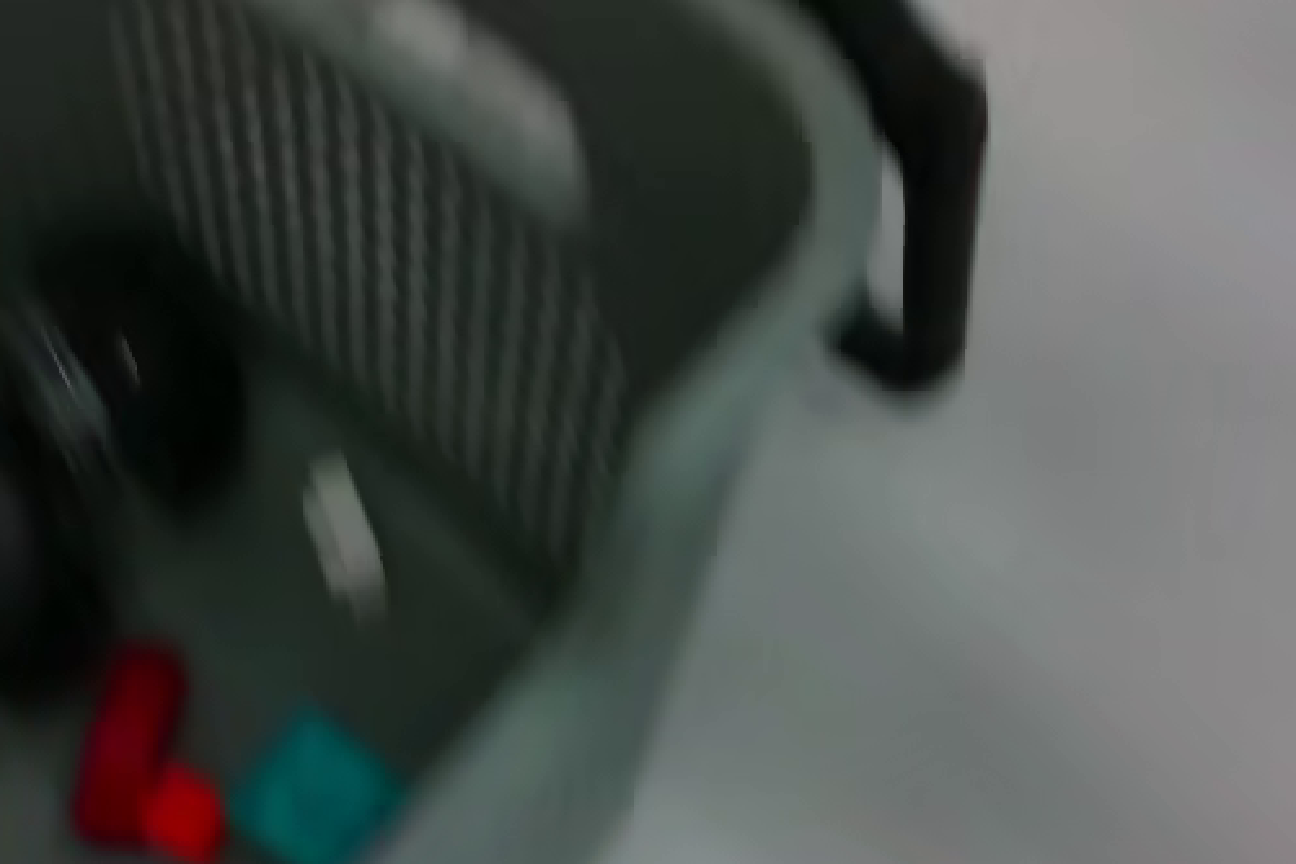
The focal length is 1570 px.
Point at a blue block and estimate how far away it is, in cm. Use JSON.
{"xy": [322, 798], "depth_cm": 37.6}
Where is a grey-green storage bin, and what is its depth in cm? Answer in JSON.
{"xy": [529, 228], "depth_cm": 31.9}
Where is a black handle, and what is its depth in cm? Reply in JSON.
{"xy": [924, 99], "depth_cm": 35.2}
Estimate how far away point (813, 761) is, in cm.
39.4
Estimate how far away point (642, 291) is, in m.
0.303
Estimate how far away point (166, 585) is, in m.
0.415
